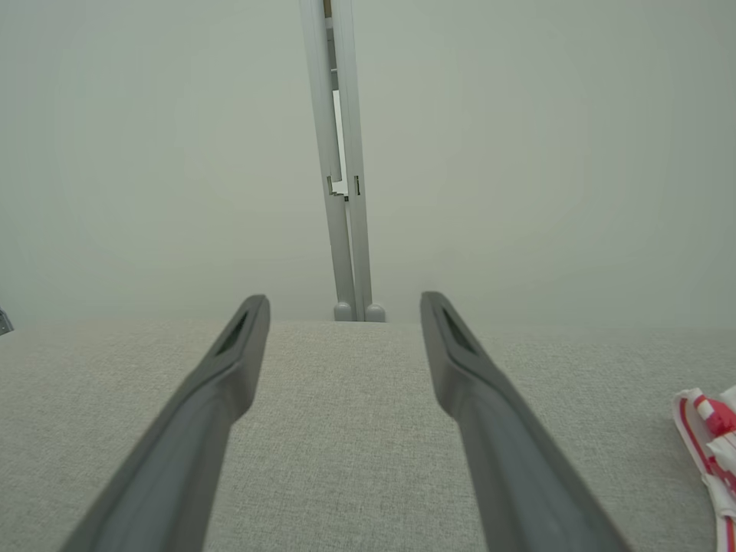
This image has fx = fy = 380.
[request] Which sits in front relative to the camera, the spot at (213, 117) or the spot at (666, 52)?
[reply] the spot at (666, 52)
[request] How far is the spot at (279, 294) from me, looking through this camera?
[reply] 81.6 cm
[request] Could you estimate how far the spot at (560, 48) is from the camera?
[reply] 57.3 cm
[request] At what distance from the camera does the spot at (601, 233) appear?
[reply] 66.5 cm
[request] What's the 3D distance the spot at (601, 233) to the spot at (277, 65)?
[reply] 62.0 cm
